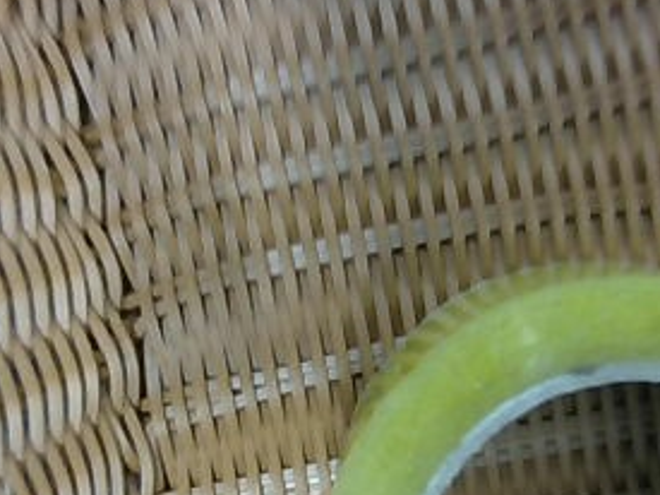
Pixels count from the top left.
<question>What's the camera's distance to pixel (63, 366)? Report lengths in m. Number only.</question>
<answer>0.213</answer>
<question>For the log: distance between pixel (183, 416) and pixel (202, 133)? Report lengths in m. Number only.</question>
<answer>0.057</answer>
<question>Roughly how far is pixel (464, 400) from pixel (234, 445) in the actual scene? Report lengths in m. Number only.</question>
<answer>0.078</answer>
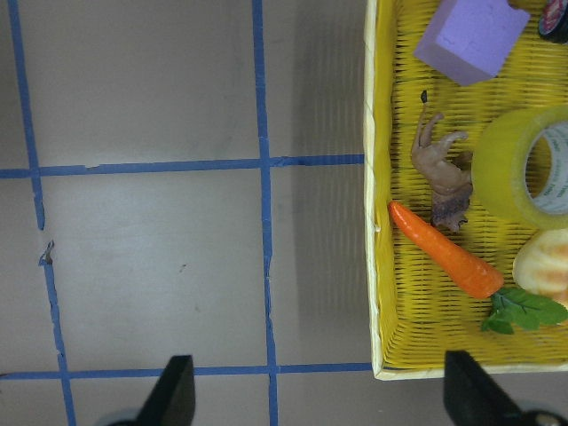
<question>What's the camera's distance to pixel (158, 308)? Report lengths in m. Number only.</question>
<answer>0.456</answer>
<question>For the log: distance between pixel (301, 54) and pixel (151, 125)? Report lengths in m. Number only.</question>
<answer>0.166</answer>
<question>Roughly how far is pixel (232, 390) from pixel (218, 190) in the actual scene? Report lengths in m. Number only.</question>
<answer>0.233</answer>
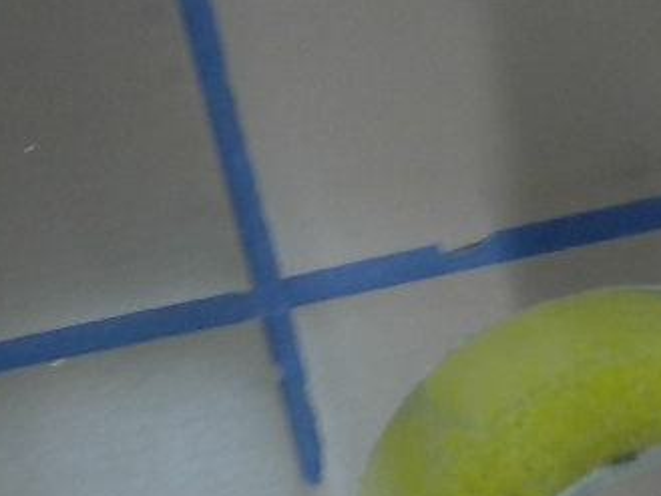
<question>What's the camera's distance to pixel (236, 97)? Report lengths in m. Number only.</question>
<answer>0.277</answer>
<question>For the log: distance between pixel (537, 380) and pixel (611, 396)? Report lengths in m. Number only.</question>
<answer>0.011</answer>
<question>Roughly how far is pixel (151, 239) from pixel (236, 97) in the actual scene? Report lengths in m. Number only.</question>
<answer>0.050</answer>
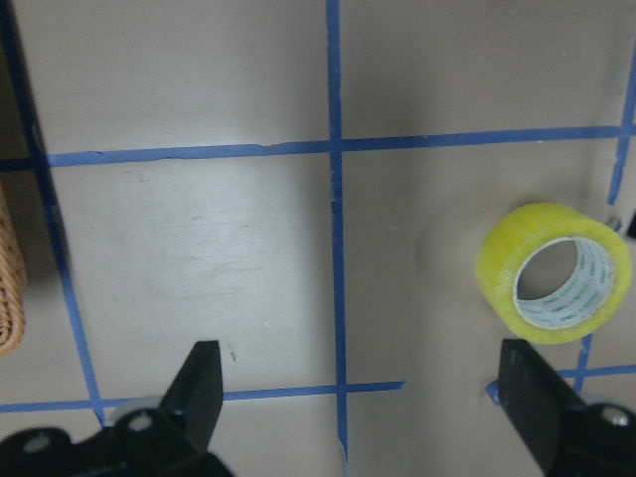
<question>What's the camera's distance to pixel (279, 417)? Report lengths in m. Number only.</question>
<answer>0.466</answer>
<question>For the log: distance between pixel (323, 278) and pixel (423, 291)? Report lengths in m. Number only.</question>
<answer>0.093</answer>
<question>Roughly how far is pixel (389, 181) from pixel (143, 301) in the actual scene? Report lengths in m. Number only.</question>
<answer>0.241</answer>
